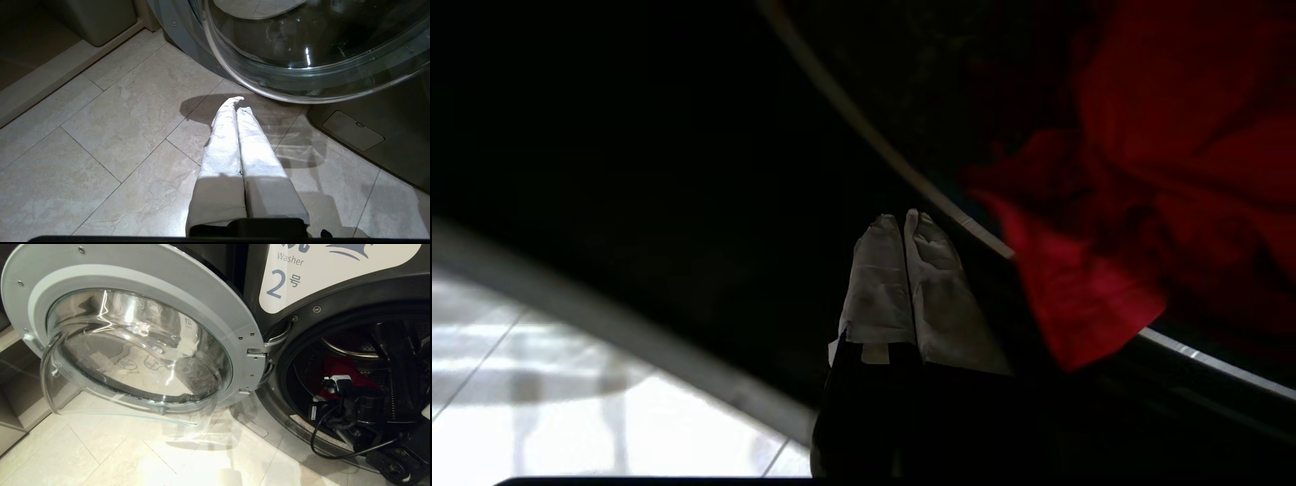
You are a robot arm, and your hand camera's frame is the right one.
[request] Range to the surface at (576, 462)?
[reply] 18.2 in.
